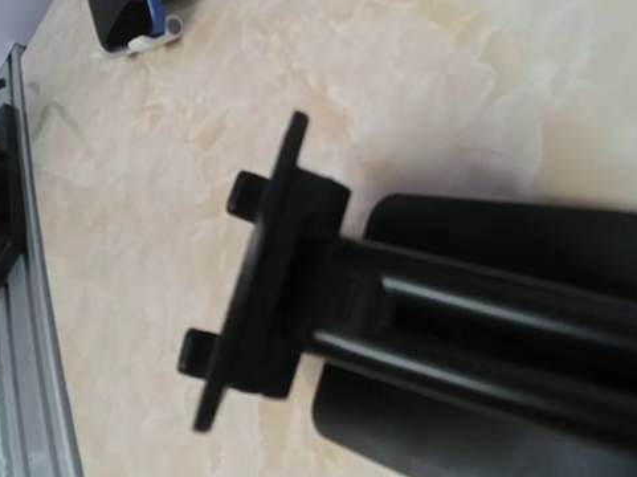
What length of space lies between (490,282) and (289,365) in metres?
0.047

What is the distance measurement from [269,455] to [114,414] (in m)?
0.102

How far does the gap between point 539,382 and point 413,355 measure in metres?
0.023

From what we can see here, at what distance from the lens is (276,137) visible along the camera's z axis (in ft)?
0.820

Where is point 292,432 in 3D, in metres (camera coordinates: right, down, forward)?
(-0.008, 0.058, 0.197)

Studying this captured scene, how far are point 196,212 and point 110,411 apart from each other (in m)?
0.093

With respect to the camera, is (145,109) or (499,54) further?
(145,109)

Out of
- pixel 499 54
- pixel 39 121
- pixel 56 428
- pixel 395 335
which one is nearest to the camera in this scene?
pixel 395 335

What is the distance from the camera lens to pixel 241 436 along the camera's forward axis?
212 millimetres

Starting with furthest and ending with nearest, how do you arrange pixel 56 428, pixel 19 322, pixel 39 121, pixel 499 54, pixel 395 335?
pixel 39 121 → pixel 19 322 → pixel 56 428 → pixel 499 54 → pixel 395 335

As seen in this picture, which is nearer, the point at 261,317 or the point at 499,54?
the point at 261,317

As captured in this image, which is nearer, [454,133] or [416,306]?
[416,306]

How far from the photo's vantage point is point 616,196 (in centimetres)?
14.8

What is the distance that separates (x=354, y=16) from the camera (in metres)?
0.239

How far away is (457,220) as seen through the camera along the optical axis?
166 mm

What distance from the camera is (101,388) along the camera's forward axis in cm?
28.7

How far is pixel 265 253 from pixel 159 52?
25.7cm

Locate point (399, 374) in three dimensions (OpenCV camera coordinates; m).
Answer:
(0.015, 0.025, 0.125)

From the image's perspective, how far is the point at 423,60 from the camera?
0.207m

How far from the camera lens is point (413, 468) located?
0.156 m

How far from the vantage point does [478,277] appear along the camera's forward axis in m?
0.122

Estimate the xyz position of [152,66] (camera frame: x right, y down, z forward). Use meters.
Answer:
(-0.090, -0.093, 0.354)

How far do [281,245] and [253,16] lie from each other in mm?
185
